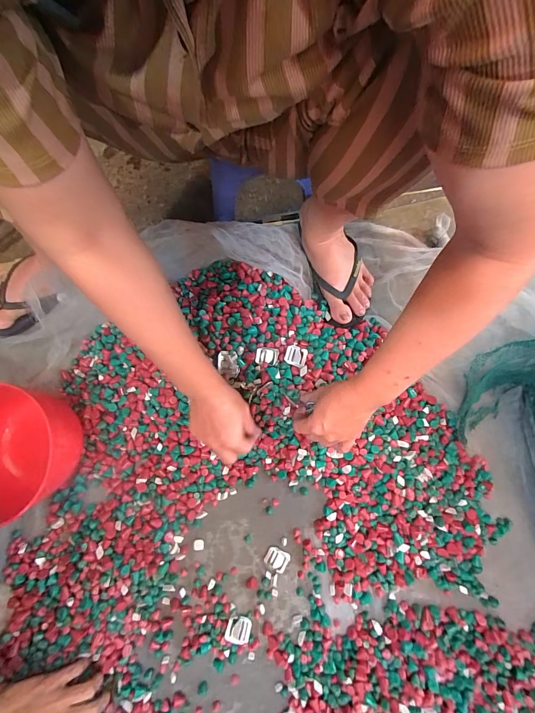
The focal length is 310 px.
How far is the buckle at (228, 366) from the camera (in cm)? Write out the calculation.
Edges: (228, 351), (228, 379)
Real size ≈ 4.4 cm
Size in the image = 379 − 351 = 28 px
Depth = focal length × real size ÷ size in the image = 310 × 4.4 ÷ 28 = 48.7 cm
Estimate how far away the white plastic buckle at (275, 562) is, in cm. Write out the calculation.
Edges: (265, 554), (287, 565)
Real size ≈ 3.7 cm
Size in the image = √((287 − 265)² + (565 − 554)²) = 25 px
Depth = focal length × real size ÷ size in the image = 310 × 3.7 ÷ 25 = 45.9 cm
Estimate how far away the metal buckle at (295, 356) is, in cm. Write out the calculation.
Edges: (285, 353), (306, 359)
Real size ≈ 3.5 cm
Size in the image = √((306 − 285)² + (359 − 353)²) = 22 px
Depth = focal length × real size ÷ size in the image = 310 × 3.5 ÷ 22 = 49.3 cm
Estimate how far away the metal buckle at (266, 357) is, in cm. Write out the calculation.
Edges: (255, 356), (278, 356)
Real size ≈ 3.6 cm
Size in the image = 278 − 255 = 23 px
Depth = focal length × real size ÷ size in the image = 310 × 3.6 ÷ 23 = 48.5 cm
